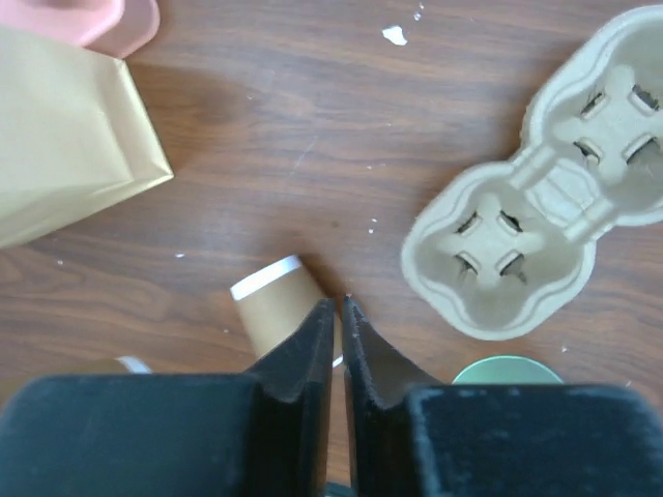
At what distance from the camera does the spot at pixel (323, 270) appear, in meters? 0.37 meters.
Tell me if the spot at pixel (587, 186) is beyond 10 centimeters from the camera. yes
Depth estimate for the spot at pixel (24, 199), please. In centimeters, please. Close to 26 centimeters.
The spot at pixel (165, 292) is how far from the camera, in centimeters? The depth is 42 centimeters.
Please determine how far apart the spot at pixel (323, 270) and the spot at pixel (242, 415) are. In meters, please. Around 0.34 meters, point to point.
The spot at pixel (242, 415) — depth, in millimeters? Roughly 32 millimeters.
